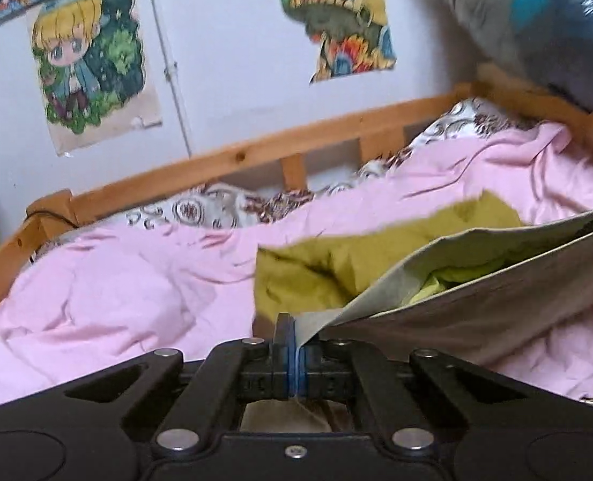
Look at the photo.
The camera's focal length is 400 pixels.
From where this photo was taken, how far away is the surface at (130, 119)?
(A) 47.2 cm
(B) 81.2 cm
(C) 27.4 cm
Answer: (B)
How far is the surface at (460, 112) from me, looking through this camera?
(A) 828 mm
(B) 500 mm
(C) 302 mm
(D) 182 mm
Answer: (A)
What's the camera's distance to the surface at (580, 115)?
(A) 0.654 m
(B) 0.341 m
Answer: (A)
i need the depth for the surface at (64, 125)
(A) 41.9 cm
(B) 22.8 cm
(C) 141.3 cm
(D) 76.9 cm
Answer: (D)
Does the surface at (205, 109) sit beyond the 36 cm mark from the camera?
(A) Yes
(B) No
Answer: (A)
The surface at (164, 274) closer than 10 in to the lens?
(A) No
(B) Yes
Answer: (A)
